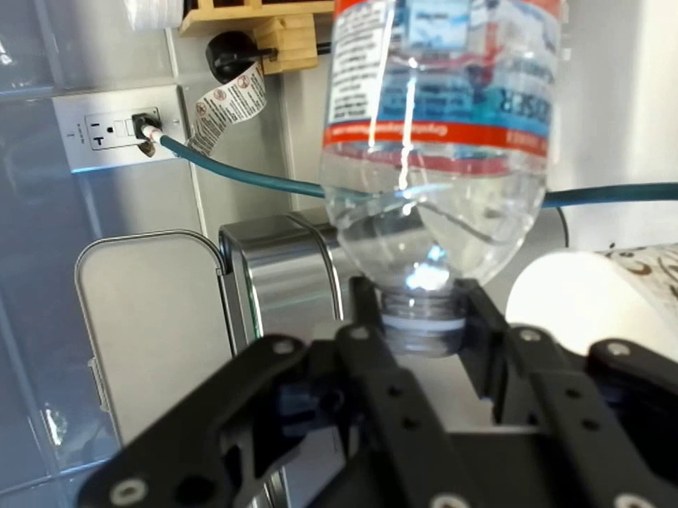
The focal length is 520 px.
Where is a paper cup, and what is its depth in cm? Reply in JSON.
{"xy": [667, 297], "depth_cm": 16.7}
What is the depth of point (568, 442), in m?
0.083
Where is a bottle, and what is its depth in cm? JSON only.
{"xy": [444, 68], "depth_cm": 12.9}
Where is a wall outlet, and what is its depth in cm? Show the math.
Pixel: (102, 143)
Edge pixels: (116, 91), (126, 164)
Span in pixels = √((126 - 116)² + (164 - 91)²) = 74 px
Real span ≈ 6.7 cm
Distance = focal length × real span / span in pixels = 520 × 6.7 / 74 = 47.1 cm
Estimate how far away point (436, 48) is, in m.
0.129
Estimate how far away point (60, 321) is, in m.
0.522
